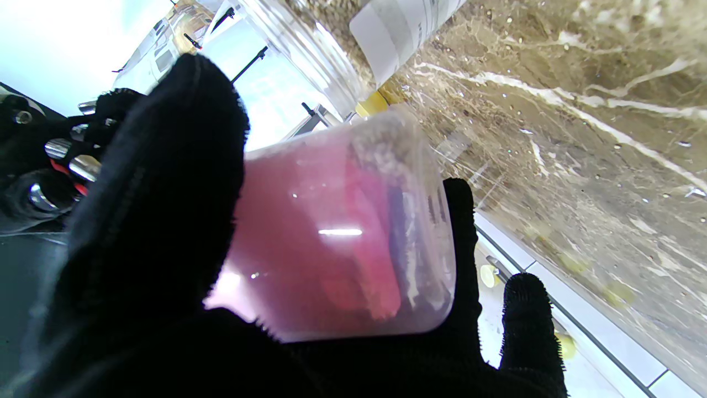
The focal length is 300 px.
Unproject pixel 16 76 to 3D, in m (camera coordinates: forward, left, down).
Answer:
(2.752, 3.195, -1.187)

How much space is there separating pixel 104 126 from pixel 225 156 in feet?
0.57

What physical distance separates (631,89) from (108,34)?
3.64 meters

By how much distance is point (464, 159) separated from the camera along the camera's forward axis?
1.231 ft

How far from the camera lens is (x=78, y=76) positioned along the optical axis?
2.86 metres

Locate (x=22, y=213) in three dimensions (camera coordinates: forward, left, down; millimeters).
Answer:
(141, 159, 5)

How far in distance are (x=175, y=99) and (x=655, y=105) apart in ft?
0.53

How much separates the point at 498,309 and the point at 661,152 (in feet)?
1.70

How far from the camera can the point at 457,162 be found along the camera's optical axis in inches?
16.04

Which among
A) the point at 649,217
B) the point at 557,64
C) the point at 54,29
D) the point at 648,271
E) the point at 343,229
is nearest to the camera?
the point at 343,229

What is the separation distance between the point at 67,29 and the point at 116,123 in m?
3.54

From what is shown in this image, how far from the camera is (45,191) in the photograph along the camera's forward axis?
0.14 m

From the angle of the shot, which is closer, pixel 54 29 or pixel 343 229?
pixel 343 229

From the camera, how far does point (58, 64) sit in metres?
2.72

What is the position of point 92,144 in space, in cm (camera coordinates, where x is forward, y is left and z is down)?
(17.2, 15.3, -3.4)

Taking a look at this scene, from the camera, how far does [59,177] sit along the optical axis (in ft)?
0.46

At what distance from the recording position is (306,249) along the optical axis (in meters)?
0.08

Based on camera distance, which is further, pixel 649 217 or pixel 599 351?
pixel 599 351

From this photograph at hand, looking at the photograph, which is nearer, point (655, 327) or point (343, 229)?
point (343, 229)

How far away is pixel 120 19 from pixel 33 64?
3.338 ft

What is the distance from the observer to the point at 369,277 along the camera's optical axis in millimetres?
75

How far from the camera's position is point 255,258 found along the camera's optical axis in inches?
3.07

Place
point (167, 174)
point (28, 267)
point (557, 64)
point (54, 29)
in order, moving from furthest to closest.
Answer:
point (54, 29) > point (28, 267) > point (557, 64) > point (167, 174)
